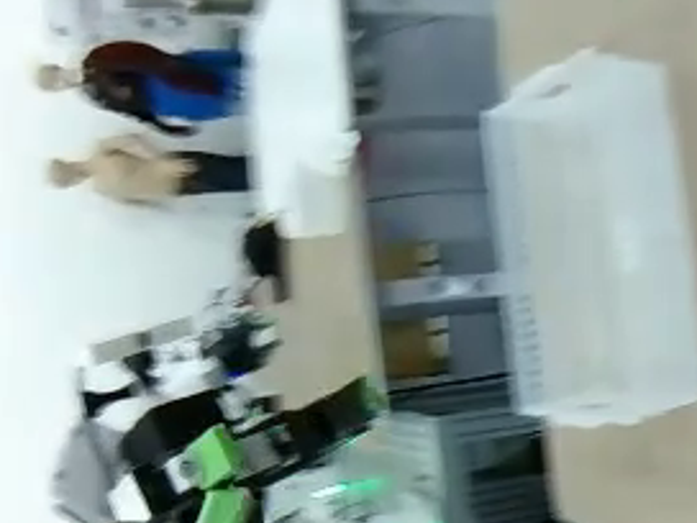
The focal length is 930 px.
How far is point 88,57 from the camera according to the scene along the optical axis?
14.997 feet

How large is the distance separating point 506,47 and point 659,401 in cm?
48.9

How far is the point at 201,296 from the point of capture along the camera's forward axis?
5147 millimetres

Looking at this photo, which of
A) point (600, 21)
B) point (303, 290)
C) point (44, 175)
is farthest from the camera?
point (44, 175)

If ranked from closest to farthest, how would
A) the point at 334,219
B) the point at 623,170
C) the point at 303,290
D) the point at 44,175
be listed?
1. the point at 623,170
2. the point at 334,219
3. the point at 303,290
4. the point at 44,175

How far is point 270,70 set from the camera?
99.60 inches

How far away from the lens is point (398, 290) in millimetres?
1888

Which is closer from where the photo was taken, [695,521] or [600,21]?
[695,521]

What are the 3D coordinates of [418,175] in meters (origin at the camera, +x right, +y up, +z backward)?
(0.315, 0.388, -4.161)

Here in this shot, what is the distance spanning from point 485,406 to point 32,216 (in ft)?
11.266

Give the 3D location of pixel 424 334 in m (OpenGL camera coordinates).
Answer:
(0.297, -0.290, -3.658)

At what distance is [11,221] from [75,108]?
0.715 m

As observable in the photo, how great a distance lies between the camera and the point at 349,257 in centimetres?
182.2

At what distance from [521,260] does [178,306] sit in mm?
4396

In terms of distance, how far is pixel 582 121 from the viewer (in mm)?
832

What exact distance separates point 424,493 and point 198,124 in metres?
3.371

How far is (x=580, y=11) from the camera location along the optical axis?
32.32 inches

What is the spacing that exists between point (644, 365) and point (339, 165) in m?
1.160

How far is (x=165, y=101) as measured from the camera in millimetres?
4672

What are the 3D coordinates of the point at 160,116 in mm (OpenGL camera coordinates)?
(-994, 744, -4734)

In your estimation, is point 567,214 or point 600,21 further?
point 567,214

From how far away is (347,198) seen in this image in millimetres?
1760
